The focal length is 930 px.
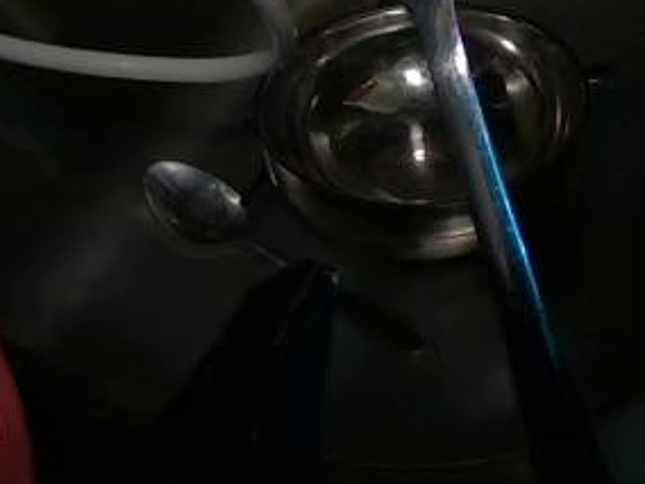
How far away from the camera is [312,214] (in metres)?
0.454

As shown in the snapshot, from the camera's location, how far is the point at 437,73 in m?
0.104

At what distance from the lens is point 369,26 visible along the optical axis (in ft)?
1.635

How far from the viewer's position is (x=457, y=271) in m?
0.461

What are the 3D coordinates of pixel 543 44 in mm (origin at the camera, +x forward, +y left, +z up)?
(476, -117, 105)

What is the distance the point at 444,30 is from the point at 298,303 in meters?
0.035

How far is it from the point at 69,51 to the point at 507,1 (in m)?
0.288

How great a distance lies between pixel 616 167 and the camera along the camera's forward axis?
18.77 inches

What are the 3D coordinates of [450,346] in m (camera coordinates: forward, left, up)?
(0.439, -0.061, -0.049)

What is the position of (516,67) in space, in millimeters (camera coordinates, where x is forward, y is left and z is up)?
(477, -102, 93)

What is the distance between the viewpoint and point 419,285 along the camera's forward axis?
18.15 inches

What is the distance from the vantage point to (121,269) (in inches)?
19.38

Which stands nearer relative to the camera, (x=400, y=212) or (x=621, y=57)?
(x=400, y=212)

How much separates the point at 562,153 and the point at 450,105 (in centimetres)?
35.1

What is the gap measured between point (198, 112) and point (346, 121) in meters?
0.105

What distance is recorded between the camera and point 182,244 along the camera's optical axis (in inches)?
19.71

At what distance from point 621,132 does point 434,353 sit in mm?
165

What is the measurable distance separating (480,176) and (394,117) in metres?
0.379

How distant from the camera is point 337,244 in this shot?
1.567 feet
